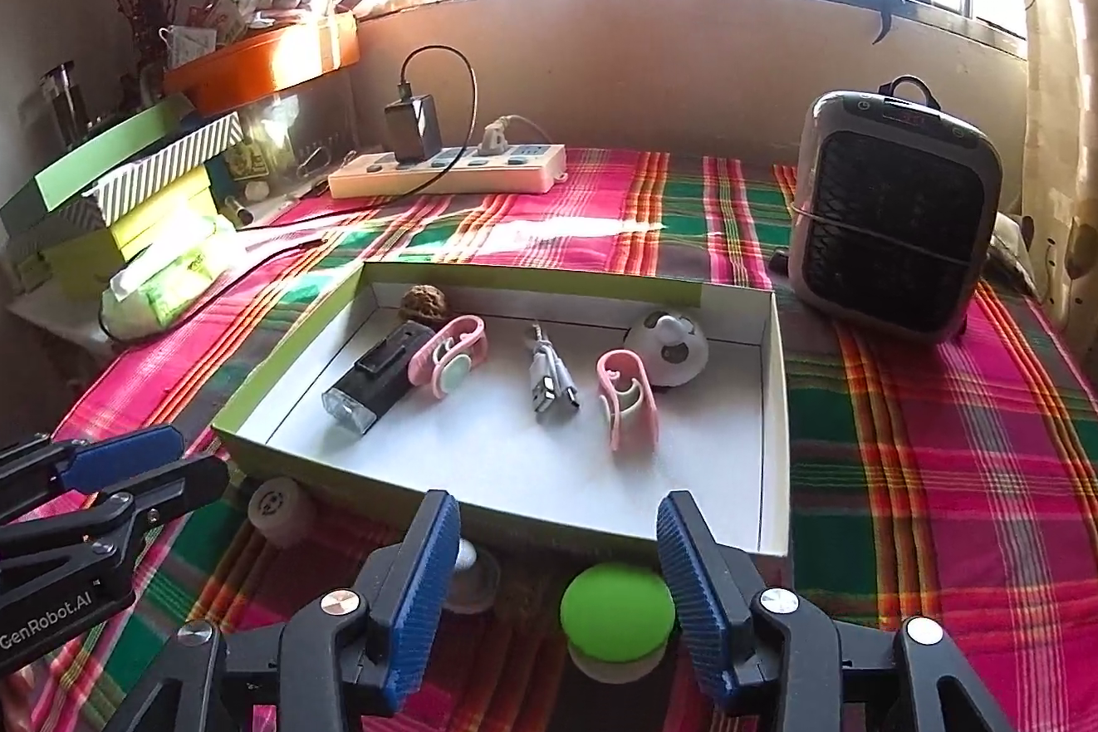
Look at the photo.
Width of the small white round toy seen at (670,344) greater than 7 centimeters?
nope
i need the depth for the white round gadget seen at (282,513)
18.3 centimeters.
